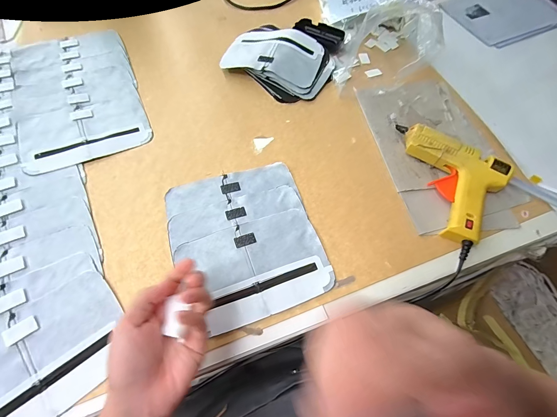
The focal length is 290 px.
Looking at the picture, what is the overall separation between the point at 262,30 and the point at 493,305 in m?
0.701

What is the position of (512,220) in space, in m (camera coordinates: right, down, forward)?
(0.356, 0.019, 0.437)

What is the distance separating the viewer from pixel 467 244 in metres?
0.404

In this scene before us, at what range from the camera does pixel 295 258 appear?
0.396 m

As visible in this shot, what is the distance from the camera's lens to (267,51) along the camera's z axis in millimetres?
551

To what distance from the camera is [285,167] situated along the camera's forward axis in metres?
0.467

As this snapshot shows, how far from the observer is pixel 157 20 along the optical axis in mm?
661

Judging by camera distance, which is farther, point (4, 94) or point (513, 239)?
point (4, 94)

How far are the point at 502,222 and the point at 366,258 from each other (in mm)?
221

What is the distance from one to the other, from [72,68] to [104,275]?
438 mm

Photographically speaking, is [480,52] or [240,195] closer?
[240,195]

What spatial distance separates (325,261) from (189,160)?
0.888 feet

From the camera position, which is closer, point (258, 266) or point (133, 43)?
point (258, 266)

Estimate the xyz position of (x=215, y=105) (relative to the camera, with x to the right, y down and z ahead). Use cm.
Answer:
(-11.7, -19.0, 53.0)

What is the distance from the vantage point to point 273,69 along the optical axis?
0.532m

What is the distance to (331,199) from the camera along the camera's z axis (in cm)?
45.1

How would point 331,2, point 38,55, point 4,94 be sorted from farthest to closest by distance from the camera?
point 331,2 > point 38,55 > point 4,94

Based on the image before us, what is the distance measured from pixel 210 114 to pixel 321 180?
235mm

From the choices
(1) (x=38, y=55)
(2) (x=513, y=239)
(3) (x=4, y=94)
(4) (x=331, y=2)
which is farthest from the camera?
(4) (x=331, y=2)

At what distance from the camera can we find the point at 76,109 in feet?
1.675

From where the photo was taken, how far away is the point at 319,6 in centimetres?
66.8

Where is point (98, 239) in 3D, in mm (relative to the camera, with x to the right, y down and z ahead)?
(-250, 42, 400)

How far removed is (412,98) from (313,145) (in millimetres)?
224
